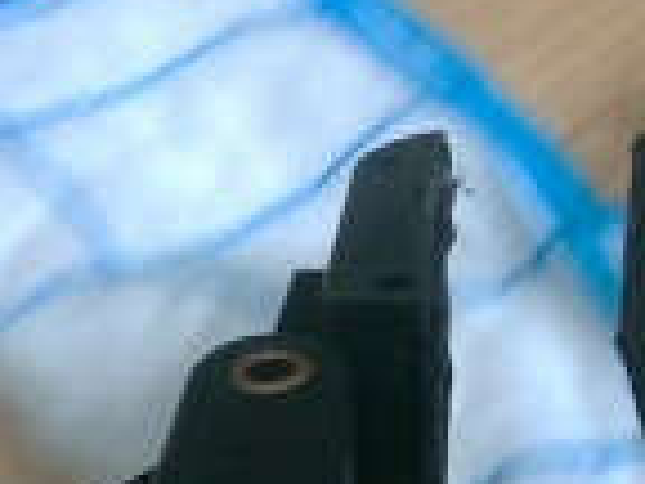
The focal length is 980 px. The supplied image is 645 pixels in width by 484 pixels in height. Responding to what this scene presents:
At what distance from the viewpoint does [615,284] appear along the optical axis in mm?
221

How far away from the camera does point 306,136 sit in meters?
0.24

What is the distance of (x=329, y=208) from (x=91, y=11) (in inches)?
3.28

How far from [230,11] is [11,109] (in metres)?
0.06

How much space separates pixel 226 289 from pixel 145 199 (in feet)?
0.10

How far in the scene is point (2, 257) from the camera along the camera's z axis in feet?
0.69

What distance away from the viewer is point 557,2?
0.906ft

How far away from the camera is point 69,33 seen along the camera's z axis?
0.25m

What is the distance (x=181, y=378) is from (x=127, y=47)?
9.2 cm

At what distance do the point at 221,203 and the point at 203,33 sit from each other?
54mm

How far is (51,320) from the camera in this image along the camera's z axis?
20.4 centimetres

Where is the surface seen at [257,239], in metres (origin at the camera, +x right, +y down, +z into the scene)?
(-0.014, -0.001, 0.220)

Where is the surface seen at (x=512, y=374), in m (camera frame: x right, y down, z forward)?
(0.041, 0.028, 0.206)

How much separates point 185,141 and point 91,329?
0.05 m

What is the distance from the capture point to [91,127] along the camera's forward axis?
23.3 centimetres

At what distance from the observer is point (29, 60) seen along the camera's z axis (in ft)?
0.79

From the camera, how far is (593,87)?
25.8 centimetres

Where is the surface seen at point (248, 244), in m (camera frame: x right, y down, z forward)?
(-0.016, 0.000, 0.218)
